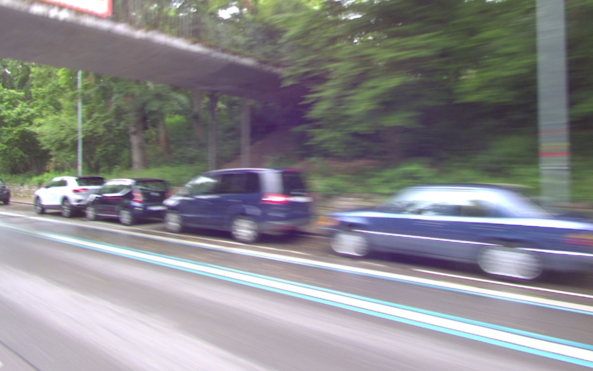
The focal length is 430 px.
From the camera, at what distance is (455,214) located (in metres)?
7.12

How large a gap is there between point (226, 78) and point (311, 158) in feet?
15.3

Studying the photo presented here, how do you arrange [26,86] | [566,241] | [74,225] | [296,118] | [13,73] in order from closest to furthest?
[566,241], [74,225], [296,118], [26,86], [13,73]

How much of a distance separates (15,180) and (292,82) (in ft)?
89.5

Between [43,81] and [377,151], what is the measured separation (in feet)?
80.0

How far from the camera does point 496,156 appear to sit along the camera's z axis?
11.4 m

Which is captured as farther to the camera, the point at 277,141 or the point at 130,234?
the point at 277,141

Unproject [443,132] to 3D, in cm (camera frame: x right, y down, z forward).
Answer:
(501, -176, 1459)

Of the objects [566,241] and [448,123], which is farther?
[448,123]

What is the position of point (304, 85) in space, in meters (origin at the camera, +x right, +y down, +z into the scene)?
(0.32, -4.03, 17.72)

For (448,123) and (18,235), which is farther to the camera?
(448,123)

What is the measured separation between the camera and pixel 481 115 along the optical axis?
51.2 feet

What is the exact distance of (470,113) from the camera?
1619cm

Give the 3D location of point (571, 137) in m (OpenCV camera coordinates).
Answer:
(8.17, -1.40, 12.77)

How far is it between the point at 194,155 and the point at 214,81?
877 cm

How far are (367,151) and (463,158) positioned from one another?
4053 millimetres

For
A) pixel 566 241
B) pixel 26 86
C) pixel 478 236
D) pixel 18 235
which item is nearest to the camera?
pixel 566 241

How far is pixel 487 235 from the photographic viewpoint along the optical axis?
659cm

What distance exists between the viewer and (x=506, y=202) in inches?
259

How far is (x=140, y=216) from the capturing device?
1346cm

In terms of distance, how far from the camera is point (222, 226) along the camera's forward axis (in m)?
10.6

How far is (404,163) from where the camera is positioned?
44.9 feet

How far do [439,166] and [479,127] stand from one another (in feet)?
8.41
